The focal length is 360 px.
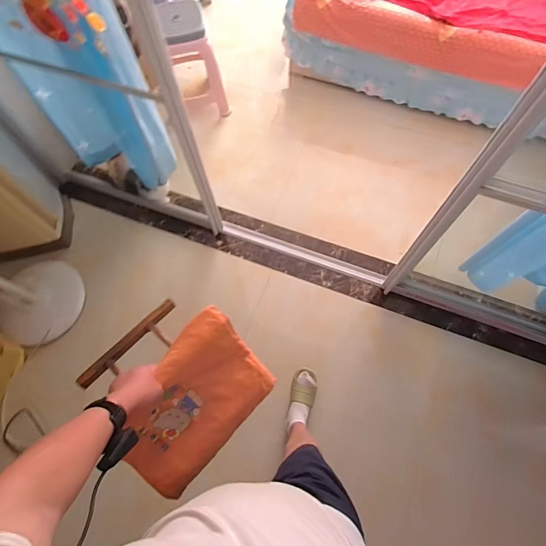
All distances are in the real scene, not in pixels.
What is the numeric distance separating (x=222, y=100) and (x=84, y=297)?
4.208 ft

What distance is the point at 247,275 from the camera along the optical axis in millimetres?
1692

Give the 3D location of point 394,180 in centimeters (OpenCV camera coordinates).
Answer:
(63.5, -48.3, 188.9)

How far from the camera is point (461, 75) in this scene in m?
1.783

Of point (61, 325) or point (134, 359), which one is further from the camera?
point (61, 325)

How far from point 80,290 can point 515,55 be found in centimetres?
221.6

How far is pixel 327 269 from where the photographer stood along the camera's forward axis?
5.458ft

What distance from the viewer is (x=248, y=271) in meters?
1.697

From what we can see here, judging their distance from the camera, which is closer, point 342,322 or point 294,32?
point 342,322

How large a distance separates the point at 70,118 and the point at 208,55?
758 millimetres

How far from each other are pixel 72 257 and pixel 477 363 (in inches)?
73.74

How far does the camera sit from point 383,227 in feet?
5.749

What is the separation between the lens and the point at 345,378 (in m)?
1.494

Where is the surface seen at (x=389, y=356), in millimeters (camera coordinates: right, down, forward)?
(491, 350, 1517)

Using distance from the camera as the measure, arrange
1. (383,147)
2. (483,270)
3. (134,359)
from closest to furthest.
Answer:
(134,359)
(483,270)
(383,147)

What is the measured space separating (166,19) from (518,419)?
2.680 m

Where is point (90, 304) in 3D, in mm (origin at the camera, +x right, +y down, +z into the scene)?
(-805, 138, 1589)

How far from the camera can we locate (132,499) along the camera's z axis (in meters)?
0.723

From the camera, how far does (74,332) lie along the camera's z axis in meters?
1.511

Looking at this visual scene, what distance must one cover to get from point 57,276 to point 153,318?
2.980 feet

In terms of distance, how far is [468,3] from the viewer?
1658mm

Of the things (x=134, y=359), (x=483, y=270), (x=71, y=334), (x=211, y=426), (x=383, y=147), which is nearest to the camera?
(x=211, y=426)

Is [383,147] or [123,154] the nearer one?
[123,154]
